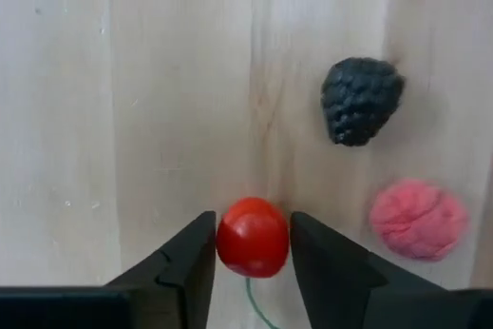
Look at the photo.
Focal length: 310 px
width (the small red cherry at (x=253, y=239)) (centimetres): 2.5
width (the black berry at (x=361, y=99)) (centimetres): 2.2
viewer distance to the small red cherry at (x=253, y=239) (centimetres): 9.5
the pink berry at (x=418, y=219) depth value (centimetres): 9.2
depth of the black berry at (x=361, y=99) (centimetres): 8.9
